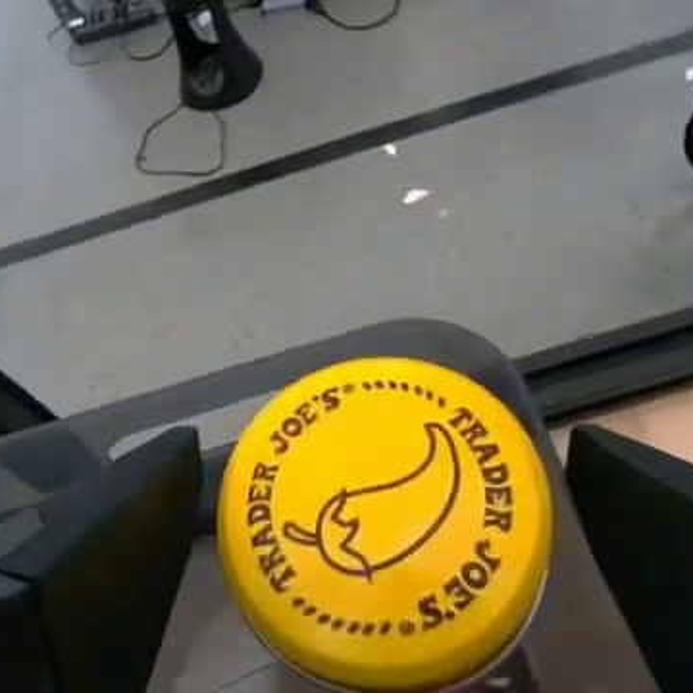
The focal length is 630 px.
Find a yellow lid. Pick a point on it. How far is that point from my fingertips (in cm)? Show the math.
Where the fingertips would meet: pixel (378, 462), depth: about 11.0 cm
Yellow lid: pixel (385, 511), depth: about 8.3 cm
Ahead = object depth - fingertip depth = 8.3 - 11.0 = -2.7 cm
Right of the fingertips: about -0.2 cm
Down from the fingertips: about 0.2 cm
Straight-line distance = sqrt(ahead^2 + right^2 + down^2) = sqrt((-2.7)^2 + (-0.2)^2 + 0.2^2) = 2.7 cm
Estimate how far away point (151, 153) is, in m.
1.70
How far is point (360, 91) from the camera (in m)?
1.67
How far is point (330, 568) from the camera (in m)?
0.08
